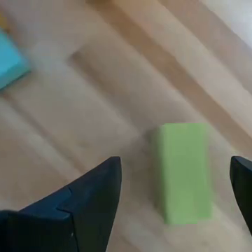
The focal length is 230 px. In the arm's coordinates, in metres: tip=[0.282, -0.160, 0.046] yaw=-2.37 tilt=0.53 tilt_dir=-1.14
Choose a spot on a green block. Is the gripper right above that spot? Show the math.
Green block: pixel (184, 172)
Going straight down, the gripper lands at: (165, 164)
Offset right in the image ≈ 0.011 m
Offset up in the image ≈ -0.005 m
Image right, in the arm's axes = (cos(yaw), sin(yaw)) = (cos(-2.37), sin(-2.37)) = (-0.717, -0.697)
Image up, in the arm's axes = (-sin(yaw), cos(yaw)) = (0.697, -0.717)
Move = offset right × image right + offset up × image up = 0.011 × (-0.717, -0.697) + (-0.005) × (0.697, -0.717) = (-0.011, -0.004) m
New position = tip + move = (0.282, -0.160) + (-0.011, -0.004) = (0.271, -0.164) m
Length of the move = √((-0.011)² + (-0.004)²) = 0.012 m
Lined up (within 0.02 m)? 0.012 < 0.02, so yes
